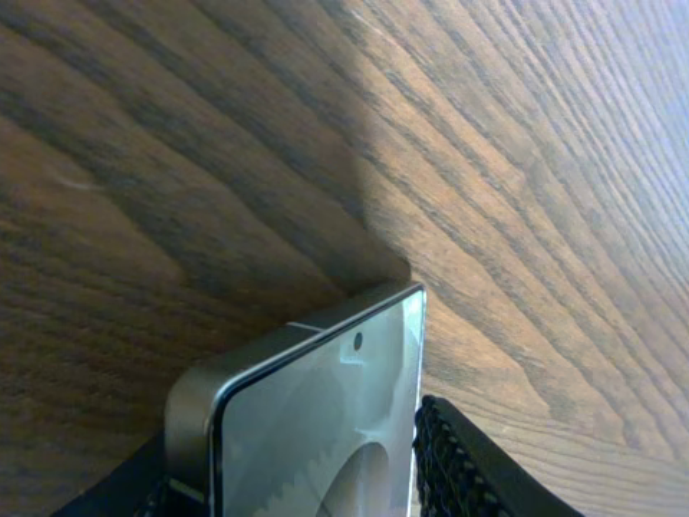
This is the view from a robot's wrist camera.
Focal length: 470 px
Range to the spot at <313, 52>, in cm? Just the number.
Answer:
10.0
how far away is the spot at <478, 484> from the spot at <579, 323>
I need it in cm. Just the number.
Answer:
14.8
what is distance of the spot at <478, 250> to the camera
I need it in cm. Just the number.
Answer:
14.6
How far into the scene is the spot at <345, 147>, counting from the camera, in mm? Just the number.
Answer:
109
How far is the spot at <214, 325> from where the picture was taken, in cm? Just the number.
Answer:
9.5
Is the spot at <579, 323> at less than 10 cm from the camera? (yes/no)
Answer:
no
